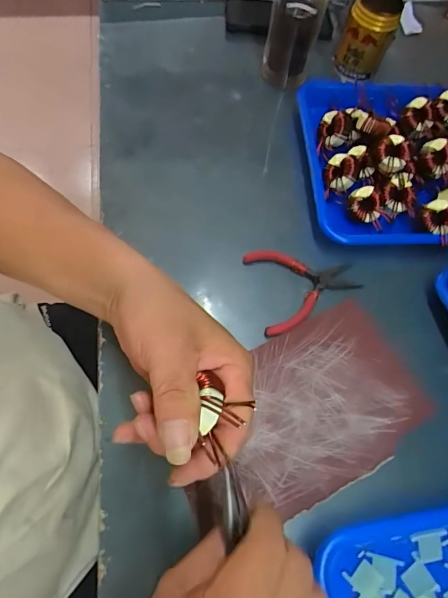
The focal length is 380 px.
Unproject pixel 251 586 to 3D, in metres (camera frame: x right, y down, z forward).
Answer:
(0.014, 0.140, 0.184)

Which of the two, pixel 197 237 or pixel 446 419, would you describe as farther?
pixel 197 237

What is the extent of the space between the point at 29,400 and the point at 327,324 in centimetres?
27.9

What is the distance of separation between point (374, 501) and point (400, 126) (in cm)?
43.5

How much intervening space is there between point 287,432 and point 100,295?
0.199 metres

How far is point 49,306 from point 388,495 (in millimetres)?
420

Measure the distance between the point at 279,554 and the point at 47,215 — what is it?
28.0 centimetres

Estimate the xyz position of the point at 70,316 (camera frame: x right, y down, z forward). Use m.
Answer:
(-0.193, 0.021, 0.476)

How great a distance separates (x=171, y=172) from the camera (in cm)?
45.4

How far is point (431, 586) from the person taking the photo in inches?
11.28

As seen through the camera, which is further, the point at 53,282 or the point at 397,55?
the point at 397,55

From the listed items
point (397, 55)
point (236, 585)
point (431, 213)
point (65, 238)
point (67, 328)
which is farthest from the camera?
point (397, 55)

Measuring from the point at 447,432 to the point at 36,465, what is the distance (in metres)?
0.348

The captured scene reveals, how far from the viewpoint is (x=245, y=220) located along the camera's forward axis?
0.436 meters

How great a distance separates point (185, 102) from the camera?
1.712 ft

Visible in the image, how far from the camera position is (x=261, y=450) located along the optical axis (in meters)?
0.329

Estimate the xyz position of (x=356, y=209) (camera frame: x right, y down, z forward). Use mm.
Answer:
(147, -99, 420)

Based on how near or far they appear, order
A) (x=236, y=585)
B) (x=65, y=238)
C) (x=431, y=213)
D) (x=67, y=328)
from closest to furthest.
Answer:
1. (x=236, y=585)
2. (x=65, y=238)
3. (x=431, y=213)
4. (x=67, y=328)

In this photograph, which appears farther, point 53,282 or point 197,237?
point 197,237

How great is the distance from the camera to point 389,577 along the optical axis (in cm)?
28.5

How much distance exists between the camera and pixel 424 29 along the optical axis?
2.062 feet

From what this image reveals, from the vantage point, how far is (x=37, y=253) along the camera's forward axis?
291 millimetres

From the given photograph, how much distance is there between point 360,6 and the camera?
0.491 meters
